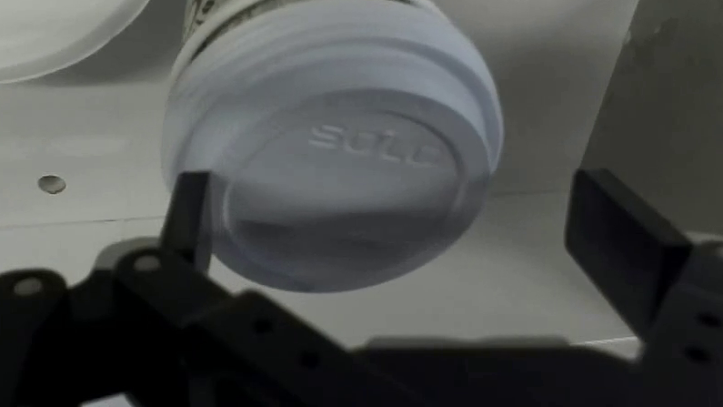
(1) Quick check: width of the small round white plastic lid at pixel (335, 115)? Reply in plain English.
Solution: I'd estimate 8.1 cm.
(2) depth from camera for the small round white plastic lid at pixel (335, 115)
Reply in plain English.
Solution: 14.5 cm or so.
